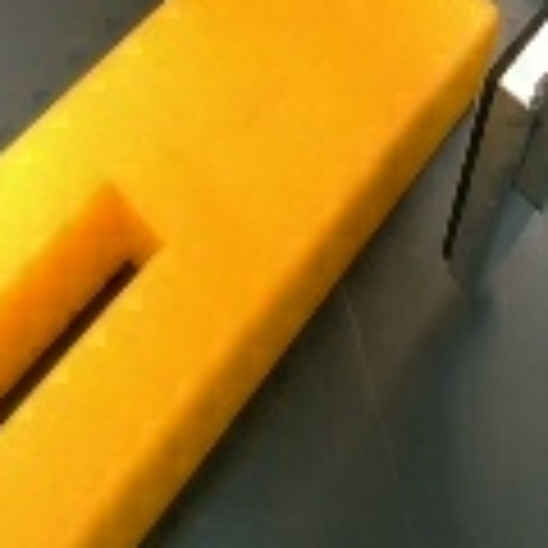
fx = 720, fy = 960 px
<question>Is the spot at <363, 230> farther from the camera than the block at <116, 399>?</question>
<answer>Yes.</answer>
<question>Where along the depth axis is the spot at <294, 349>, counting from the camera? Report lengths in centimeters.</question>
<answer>13.5 cm.</answer>
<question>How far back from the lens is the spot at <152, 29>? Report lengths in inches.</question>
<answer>5.4 in.</answer>
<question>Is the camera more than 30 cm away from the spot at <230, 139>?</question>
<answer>No.</answer>
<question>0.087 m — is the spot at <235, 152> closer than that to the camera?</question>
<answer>No.</answer>
